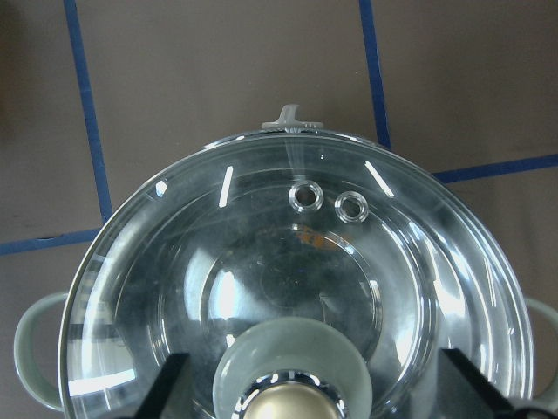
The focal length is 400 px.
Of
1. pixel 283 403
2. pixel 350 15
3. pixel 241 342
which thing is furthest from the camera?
pixel 350 15

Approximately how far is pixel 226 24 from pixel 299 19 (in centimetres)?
6.1

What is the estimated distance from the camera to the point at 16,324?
1.154 ft

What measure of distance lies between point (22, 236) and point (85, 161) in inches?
3.39

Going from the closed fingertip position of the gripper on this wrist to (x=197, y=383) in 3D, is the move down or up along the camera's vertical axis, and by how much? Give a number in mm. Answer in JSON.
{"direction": "down", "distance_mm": 53}

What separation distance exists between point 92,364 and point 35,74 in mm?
256

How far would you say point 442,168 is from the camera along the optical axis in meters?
0.334

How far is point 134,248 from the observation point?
215 mm

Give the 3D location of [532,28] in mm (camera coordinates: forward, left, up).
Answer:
(326, -202, 145)

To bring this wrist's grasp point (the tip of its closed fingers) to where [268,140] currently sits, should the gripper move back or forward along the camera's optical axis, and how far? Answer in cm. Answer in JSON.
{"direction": "forward", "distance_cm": 4.7}

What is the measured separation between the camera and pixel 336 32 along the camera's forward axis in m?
0.331

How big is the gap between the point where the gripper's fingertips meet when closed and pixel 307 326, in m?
0.018

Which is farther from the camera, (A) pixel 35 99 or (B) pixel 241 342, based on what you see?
(A) pixel 35 99

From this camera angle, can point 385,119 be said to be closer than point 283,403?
No

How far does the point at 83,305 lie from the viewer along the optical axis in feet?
0.689

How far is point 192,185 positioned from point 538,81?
0.970 feet

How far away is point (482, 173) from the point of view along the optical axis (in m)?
0.333

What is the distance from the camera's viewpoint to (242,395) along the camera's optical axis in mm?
159

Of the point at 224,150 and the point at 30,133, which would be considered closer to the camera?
the point at 224,150

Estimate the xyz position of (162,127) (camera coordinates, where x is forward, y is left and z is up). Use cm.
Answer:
(33.9, 10.2, 6.6)

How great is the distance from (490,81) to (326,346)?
271mm

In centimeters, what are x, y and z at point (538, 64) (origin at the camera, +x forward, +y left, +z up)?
(32.7, -20.8, 11.7)

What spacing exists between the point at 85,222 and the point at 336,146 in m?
0.245

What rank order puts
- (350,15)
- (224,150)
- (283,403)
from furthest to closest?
(350,15)
(224,150)
(283,403)

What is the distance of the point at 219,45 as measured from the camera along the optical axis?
0.334m

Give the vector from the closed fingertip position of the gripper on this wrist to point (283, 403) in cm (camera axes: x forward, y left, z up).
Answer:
(-0.8, 1.1, -1.4)

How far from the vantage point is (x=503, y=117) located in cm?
33.0
